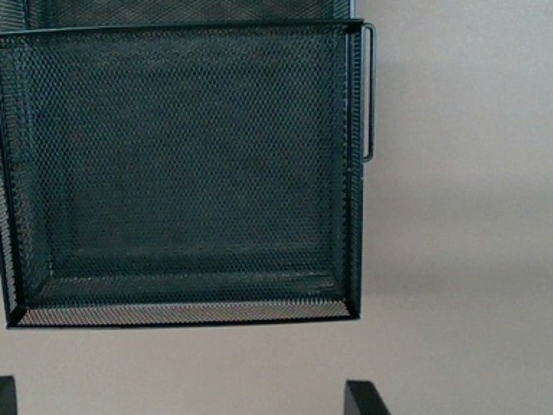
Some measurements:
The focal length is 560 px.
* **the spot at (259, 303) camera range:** 40.0 centimeters
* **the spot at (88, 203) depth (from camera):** 50.4 centimeters
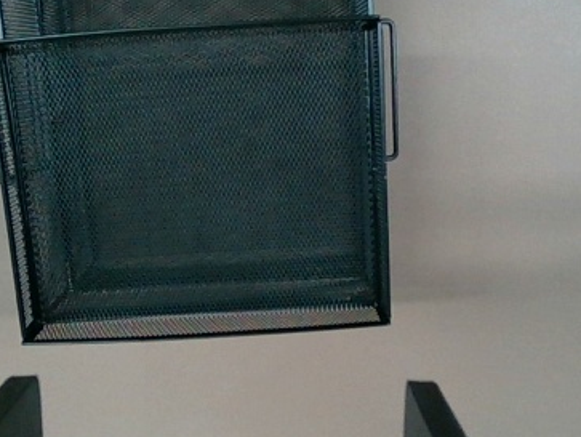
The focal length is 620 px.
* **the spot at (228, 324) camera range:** 41.5 centimeters
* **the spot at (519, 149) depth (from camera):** 54.1 centimeters
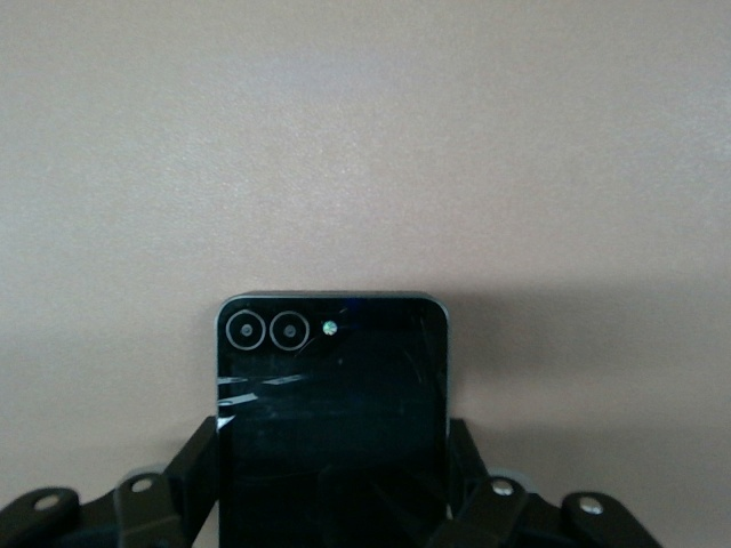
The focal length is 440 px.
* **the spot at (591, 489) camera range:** 14.9 centimeters
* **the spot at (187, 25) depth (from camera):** 14.6 centimeters
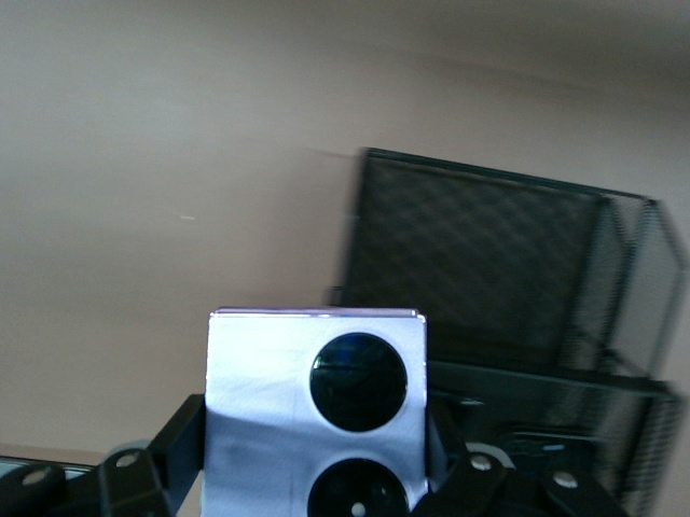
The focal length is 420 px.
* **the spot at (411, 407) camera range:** 14.9 centimeters
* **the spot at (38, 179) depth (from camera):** 40.5 centimeters
